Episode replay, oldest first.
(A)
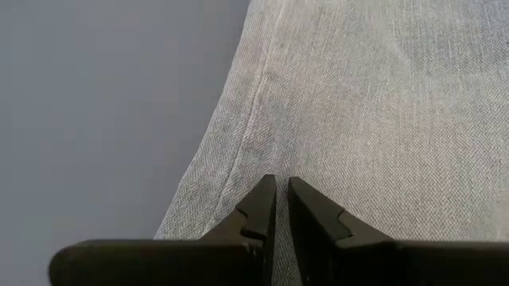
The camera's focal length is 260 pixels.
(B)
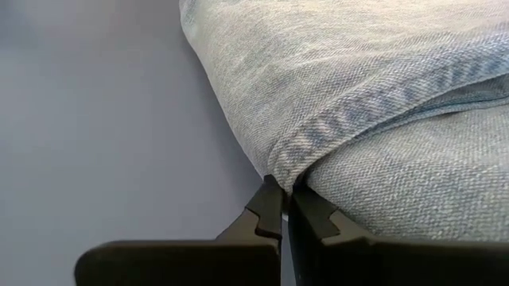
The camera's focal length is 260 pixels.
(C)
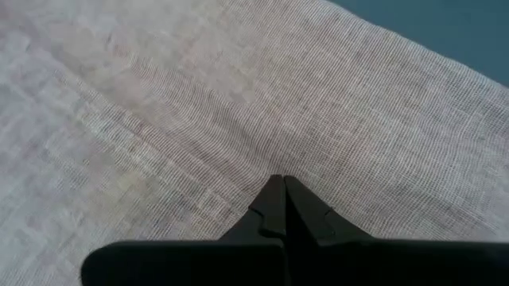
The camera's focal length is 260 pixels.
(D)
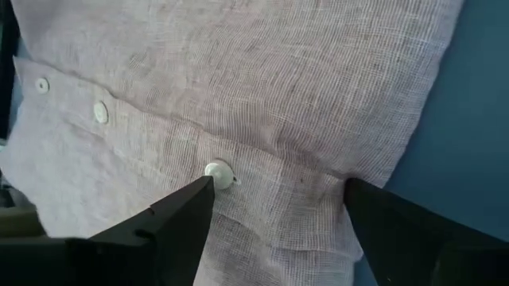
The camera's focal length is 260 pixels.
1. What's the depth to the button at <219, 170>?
11.5 centimeters
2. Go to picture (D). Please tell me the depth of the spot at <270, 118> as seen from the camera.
10.3 centimeters
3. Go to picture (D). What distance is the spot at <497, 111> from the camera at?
8.7 centimeters
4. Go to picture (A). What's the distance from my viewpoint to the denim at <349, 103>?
12.4 centimeters
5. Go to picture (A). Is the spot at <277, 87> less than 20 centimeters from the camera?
Yep
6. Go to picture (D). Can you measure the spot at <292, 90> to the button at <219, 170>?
4.7 centimeters
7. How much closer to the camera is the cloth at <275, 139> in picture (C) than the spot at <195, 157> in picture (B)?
4.1 centimeters
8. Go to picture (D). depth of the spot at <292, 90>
9.9 centimeters
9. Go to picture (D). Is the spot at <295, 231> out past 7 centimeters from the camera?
Yep
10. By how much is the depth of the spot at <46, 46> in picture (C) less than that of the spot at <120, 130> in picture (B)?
4.0 centimeters
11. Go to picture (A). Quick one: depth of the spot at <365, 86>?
12.7 centimeters
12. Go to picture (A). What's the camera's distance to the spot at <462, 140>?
11.5 centimeters
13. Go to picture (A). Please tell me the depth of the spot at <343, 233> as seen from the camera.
6.1 centimeters
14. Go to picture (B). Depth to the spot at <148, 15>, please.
29.1 centimeters
